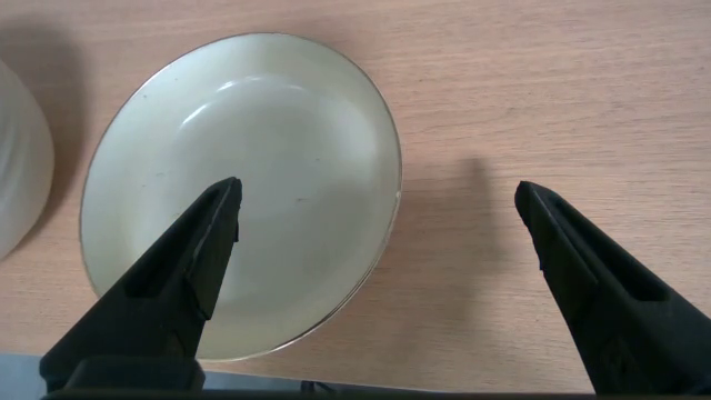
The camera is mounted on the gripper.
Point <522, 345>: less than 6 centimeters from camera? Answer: No
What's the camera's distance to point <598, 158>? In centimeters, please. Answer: 16.3 centimeters
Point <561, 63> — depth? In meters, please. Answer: 0.184 meters
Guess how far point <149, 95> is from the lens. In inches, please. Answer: 7.0 inches
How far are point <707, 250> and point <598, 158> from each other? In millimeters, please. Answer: 53 millimeters
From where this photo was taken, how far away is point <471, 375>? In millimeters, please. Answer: 141 millimeters
